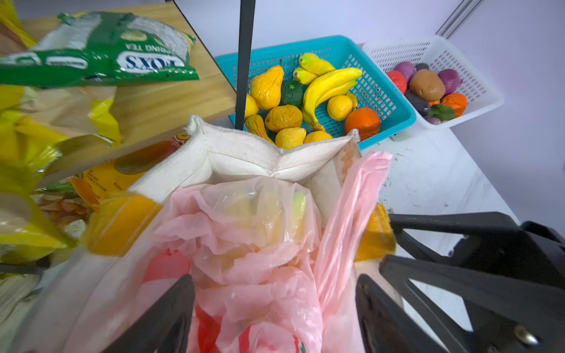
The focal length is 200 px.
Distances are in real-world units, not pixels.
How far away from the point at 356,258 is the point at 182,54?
0.234 meters

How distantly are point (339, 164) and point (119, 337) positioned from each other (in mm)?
163

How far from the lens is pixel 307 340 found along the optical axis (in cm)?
13.0

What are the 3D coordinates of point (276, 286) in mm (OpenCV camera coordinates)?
(-1, 76, 144)

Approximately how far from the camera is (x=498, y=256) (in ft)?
0.462

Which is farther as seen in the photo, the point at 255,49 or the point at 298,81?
the point at 298,81

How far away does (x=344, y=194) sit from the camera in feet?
0.515

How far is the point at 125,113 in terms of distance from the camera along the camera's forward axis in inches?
7.80

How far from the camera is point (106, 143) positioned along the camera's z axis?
0.180 meters

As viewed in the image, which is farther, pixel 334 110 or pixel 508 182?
pixel 508 182

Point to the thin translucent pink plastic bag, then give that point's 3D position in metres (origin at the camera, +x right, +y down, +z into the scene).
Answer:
(244, 238), at (-0.025, 0.046, 0.152)

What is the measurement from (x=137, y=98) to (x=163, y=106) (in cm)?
2.7

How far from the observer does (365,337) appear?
0.085 m

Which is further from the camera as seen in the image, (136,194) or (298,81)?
(298,81)

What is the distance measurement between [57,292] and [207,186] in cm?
9.8

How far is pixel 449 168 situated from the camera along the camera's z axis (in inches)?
20.51

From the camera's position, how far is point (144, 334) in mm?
62

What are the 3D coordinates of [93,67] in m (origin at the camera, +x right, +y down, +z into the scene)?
(-0.130, -0.070, 0.140)
